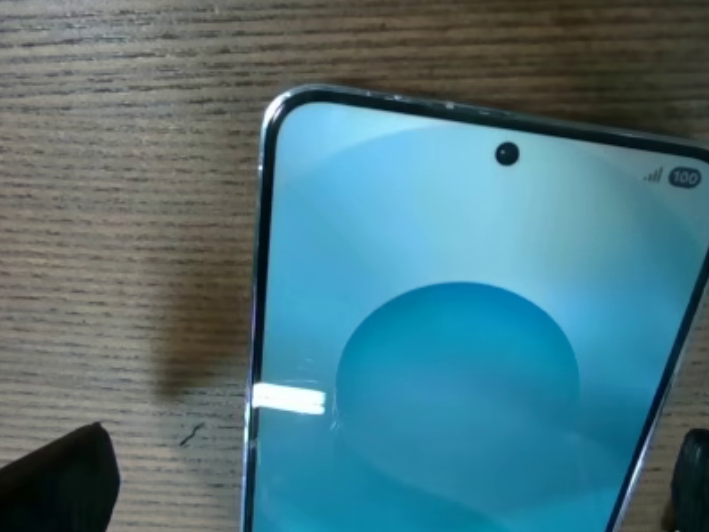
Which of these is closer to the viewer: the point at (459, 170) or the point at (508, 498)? the point at (459, 170)
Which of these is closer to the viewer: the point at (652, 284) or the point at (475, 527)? the point at (652, 284)
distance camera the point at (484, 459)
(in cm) 10.6 centimeters
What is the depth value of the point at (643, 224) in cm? 8.7 centimeters
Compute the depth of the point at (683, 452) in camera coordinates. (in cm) 9.2 centimeters
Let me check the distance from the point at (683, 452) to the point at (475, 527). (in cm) 4.2 centimeters
